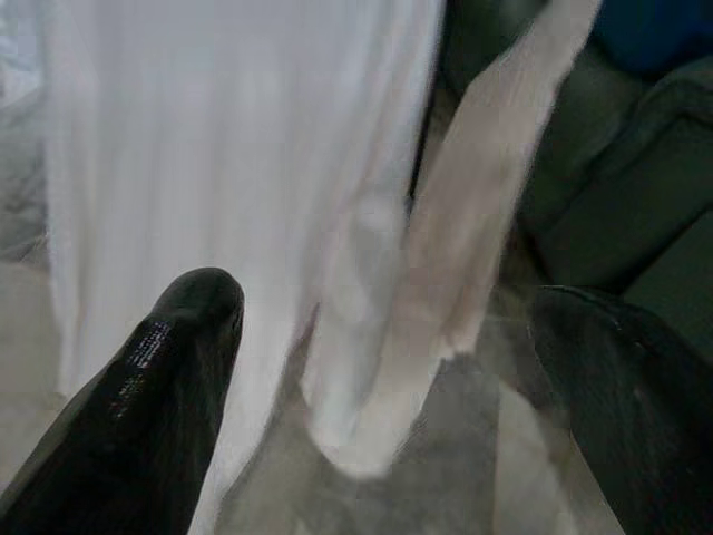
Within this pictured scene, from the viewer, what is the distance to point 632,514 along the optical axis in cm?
6.8

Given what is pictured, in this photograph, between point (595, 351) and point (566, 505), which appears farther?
point (566, 505)

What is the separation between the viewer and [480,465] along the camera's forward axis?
0.804 m

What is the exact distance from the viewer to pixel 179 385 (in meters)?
0.066

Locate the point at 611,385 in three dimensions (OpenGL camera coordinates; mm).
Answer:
(41, -19, -73)

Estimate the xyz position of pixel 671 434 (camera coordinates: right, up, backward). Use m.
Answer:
(0.043, -0.023, -0.061)

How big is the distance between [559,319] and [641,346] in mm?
20

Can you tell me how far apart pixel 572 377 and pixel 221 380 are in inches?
2.63

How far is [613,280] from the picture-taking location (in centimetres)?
92.7

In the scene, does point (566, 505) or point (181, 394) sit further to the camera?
point (566, 505)

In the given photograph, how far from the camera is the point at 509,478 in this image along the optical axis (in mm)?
803

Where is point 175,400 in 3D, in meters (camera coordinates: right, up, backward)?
(-0.026, -0.019, -0.065)

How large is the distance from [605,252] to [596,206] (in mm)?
99

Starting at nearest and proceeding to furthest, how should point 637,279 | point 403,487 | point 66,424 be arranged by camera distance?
point 66,424, point 403,487, point 637,279

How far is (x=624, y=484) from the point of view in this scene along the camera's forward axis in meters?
0.070

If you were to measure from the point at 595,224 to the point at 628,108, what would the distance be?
233 mm

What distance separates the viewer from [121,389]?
61 mm

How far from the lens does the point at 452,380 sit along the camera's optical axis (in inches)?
34.89

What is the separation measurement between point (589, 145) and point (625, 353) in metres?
0.982

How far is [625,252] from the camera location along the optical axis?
89.6 centimetres

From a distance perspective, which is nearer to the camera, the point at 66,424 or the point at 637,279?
the point at 66,424

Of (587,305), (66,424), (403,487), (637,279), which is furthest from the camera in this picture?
(637,279)

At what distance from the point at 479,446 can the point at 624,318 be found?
2.736ft
